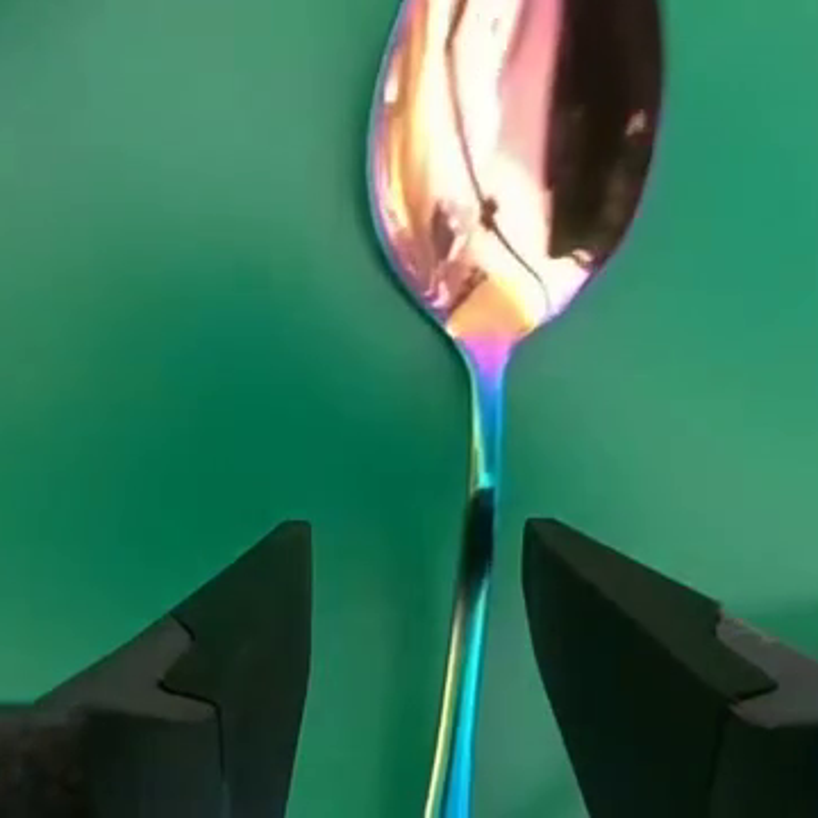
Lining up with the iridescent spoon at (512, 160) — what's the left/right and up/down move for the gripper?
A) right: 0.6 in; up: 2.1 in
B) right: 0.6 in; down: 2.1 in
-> A
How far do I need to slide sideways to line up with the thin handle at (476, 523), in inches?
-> right: 0.5 in
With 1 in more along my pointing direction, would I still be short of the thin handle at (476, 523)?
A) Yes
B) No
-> B
